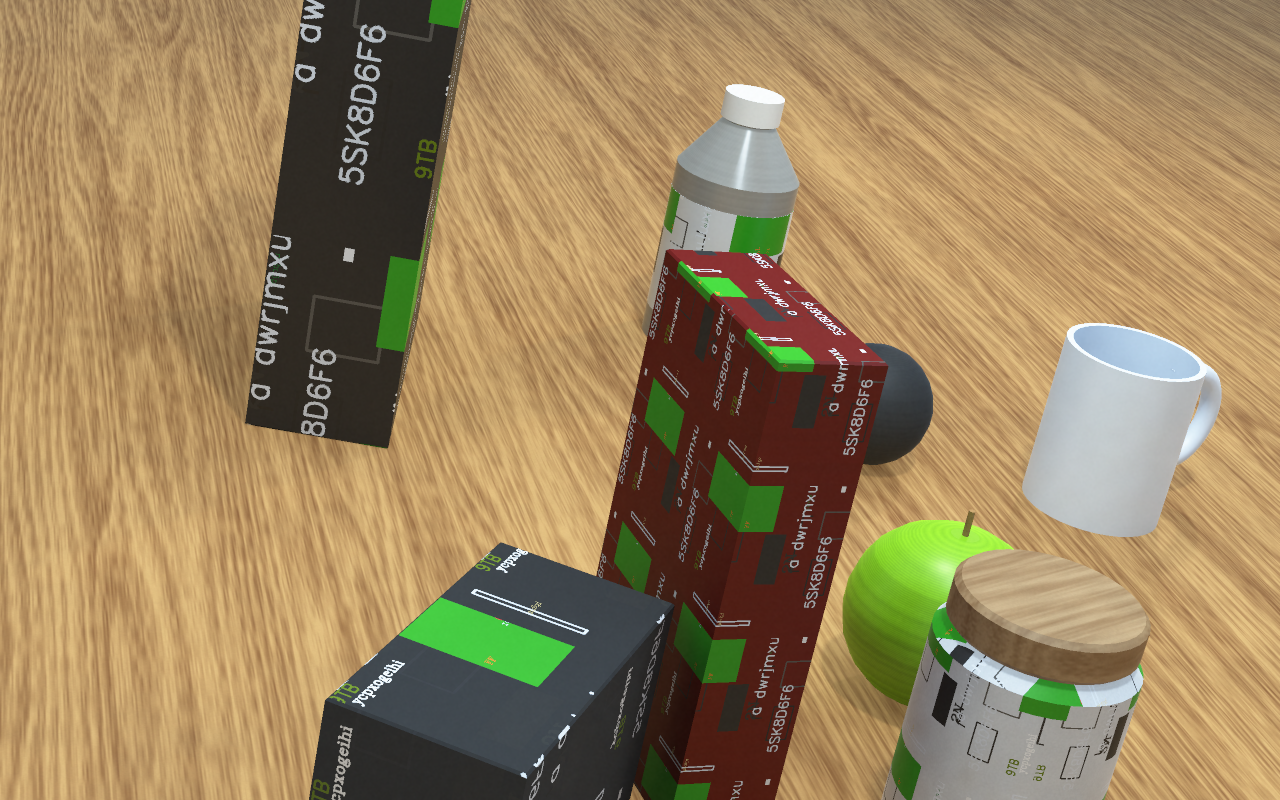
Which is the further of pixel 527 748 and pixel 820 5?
pixel 820 5

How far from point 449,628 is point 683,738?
0.307ft

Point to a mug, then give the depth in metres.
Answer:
[1118,428], 0.981 metres

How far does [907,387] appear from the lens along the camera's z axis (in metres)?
0.992

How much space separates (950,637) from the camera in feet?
2.309

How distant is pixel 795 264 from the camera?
1.269 metres

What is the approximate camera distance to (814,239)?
1319 millimetres

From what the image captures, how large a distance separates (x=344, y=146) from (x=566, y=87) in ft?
2.154

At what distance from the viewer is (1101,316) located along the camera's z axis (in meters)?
1.292

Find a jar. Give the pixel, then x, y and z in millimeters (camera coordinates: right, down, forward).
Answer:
(1022, 684), at (120, 89, 685)

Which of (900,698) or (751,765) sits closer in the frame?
(751,765)

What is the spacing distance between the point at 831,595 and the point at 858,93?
0.848 meters

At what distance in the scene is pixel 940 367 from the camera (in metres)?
1.160

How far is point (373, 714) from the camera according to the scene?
60.2 centimetres

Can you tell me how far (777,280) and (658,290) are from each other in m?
0.041

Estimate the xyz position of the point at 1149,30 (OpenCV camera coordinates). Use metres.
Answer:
(0.500, -0.363, 2.137)

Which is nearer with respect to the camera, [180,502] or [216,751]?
[216,751]

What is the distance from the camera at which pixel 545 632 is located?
663 mm

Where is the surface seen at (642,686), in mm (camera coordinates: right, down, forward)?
(1, 91, 690)
